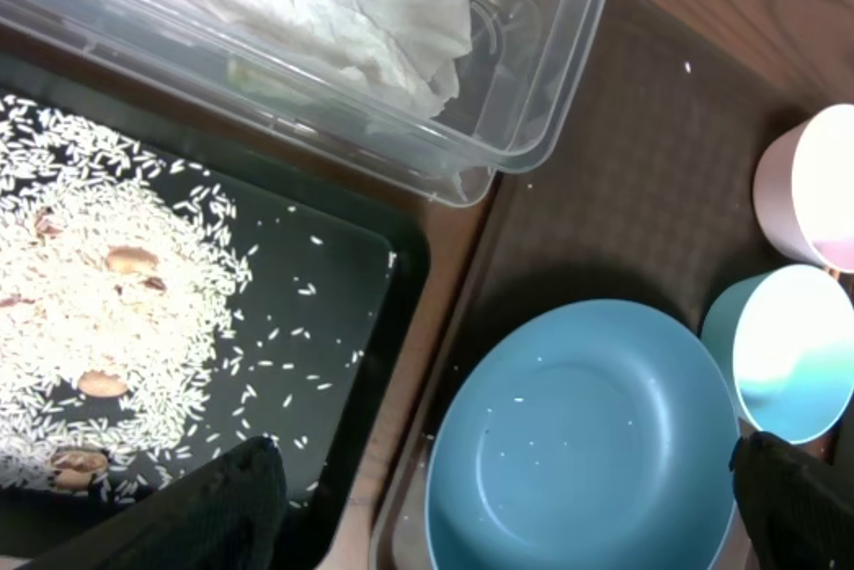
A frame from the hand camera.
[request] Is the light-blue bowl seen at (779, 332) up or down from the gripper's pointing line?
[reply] down
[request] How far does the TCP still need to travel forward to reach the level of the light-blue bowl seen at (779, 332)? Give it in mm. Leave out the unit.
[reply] 265
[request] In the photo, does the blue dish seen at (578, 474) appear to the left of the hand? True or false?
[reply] false
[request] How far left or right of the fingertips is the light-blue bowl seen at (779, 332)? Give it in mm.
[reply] right by 205
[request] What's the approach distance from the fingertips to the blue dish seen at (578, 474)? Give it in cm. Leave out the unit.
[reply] 17.6
